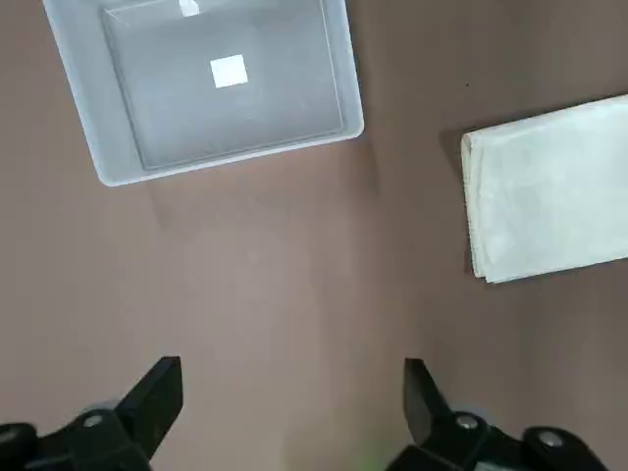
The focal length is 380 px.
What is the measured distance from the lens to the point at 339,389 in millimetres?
632

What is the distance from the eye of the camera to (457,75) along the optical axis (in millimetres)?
527

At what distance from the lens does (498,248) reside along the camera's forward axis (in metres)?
0.577

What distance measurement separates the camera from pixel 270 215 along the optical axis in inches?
22.29

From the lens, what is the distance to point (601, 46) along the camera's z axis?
1.709ft

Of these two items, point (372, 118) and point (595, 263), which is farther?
point (595, 263)

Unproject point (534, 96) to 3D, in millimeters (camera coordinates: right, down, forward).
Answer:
(310, -205, 534)

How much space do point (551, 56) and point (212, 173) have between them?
19.81 inches

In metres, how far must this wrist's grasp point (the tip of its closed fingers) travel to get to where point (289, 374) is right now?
0.498

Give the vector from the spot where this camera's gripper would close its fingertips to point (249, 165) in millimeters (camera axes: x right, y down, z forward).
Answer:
(-87, -160, 394)

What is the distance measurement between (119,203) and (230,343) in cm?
27.3

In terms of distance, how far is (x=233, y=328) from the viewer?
60.4cm

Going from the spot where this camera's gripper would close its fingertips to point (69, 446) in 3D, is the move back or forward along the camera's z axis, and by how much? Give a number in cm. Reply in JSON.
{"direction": "back", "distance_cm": 6.8}

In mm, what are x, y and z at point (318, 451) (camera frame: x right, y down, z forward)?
(5, 367, 658)

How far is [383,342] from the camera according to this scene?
2.016 ft

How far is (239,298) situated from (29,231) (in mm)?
329

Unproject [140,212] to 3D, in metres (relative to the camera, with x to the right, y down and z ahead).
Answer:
(-0.259, -0.042, 0.562)

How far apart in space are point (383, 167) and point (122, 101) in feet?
1.237

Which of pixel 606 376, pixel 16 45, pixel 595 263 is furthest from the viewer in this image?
pixel 606 376

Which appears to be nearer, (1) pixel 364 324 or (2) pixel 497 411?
(1) pixel 364 324

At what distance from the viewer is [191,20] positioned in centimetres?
50.6

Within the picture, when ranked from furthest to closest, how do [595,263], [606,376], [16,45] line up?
[606,376], [595,263], [16,45]

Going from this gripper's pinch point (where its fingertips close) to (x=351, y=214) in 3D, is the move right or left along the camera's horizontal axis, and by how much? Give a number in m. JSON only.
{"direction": "right", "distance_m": 0.062}

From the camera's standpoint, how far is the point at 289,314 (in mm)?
601

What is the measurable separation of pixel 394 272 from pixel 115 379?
48.7 cm

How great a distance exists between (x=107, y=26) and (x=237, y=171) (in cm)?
25.5
